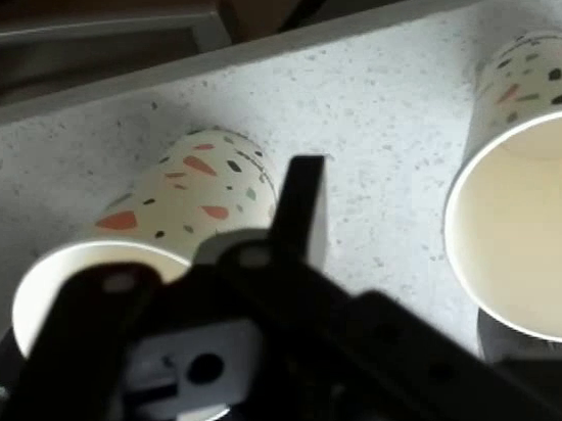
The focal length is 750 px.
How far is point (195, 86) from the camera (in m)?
0.348
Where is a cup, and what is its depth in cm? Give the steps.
Location: (203, 195)
Edge pixels: (12, 302), (266, 158)
Apparent size = √((266 - 12)² + (302 - 158)²) = 292 px
Physical size ≈ 12.2 cm
Distance from the camera = focal length · physical size / apparent size = 750 · 12.2 / 292 = 31.3 cm
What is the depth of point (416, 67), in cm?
33.6
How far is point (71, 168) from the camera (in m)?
0.372
